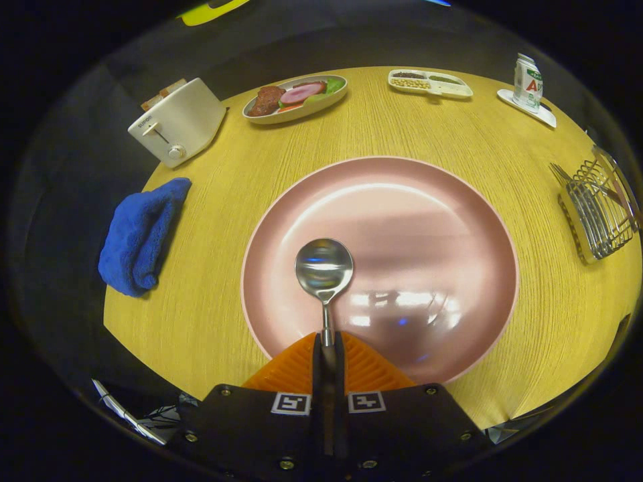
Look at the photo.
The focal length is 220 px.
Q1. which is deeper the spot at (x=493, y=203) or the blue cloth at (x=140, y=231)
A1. the blue cloth at (x=140, y=231)

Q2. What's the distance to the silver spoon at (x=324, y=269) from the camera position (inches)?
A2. 6.1 in

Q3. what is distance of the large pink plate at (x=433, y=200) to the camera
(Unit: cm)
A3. 15.7 cm

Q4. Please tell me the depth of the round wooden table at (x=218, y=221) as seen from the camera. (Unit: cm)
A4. 23.5 cm

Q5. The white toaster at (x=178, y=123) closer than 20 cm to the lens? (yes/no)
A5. no

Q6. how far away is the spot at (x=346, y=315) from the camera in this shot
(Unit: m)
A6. 0.149 m

